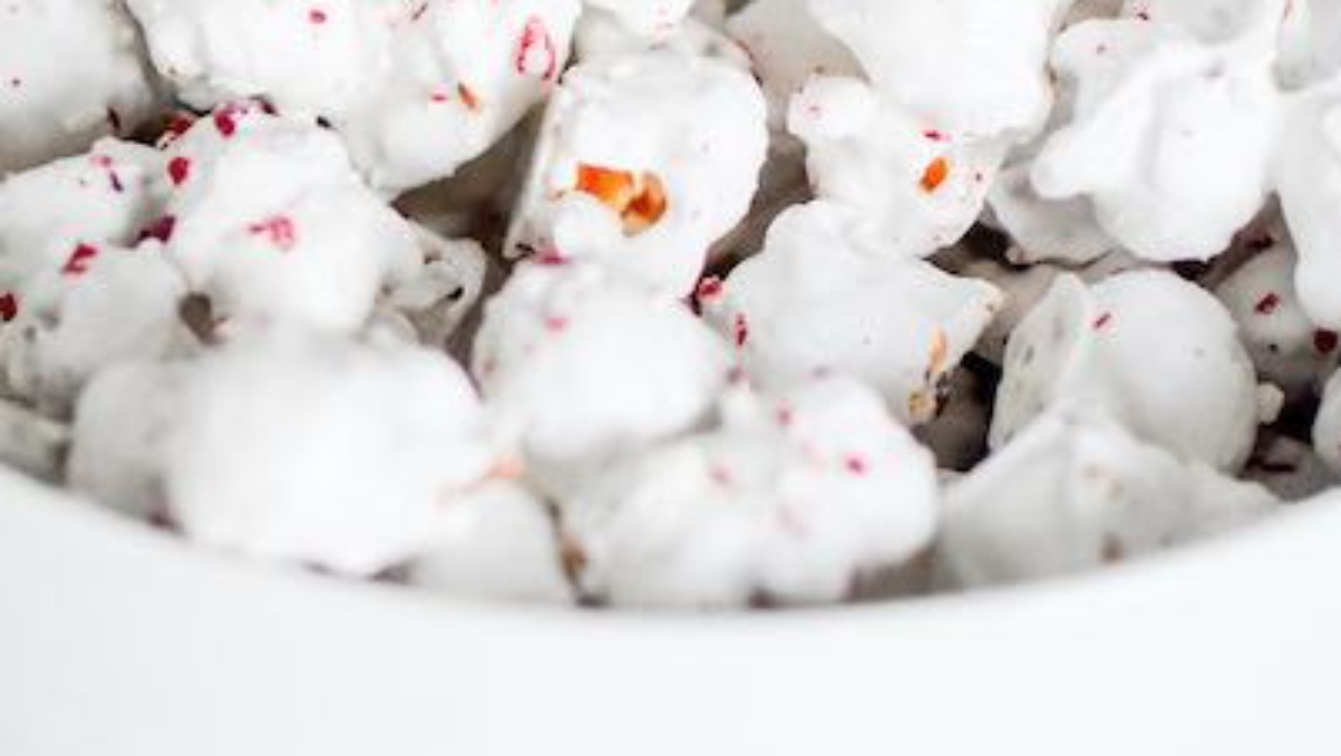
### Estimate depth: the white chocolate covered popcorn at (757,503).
Approximately 0.383 m

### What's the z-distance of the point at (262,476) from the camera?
Approximately 0.378 m

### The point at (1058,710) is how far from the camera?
Approximately 0.377 m

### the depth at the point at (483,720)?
Approximately 0.374 m

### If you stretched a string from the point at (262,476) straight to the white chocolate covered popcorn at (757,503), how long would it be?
Approximately 0.036 m

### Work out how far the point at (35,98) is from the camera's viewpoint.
Approximately 0.432 m

